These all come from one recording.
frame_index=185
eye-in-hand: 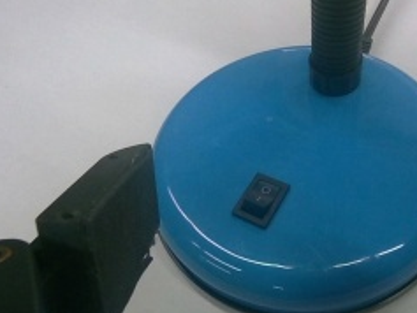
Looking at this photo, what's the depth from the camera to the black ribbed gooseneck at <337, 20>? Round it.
About 15 centimetres.

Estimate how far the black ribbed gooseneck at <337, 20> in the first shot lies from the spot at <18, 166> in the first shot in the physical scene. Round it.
About 18 centimetres.

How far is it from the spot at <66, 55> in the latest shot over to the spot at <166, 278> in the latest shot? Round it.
About 18 centimetres.

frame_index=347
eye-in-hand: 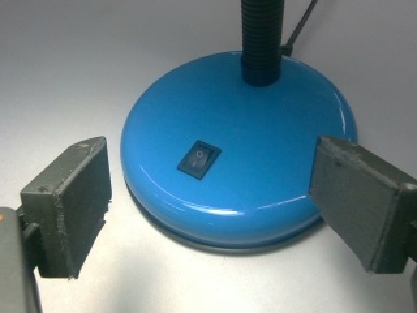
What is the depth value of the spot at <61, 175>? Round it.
About 7 centimetres.

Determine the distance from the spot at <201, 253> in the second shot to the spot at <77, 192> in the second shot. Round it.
About 9 centimetres.

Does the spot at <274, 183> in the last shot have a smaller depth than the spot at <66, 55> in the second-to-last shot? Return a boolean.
True

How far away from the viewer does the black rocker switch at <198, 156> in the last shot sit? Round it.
About 15 centimetres.

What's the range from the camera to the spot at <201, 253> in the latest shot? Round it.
About 15 centimetres.

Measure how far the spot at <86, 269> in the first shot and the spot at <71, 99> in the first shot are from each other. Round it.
About 20 centimetres.

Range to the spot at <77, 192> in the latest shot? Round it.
About 7 centimetres.

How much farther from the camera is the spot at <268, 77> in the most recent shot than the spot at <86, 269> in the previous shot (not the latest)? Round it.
10 centimetres.

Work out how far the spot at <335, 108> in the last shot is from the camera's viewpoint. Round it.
About 16 centimetres.

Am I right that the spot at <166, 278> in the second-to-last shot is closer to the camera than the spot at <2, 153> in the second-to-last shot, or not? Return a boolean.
True

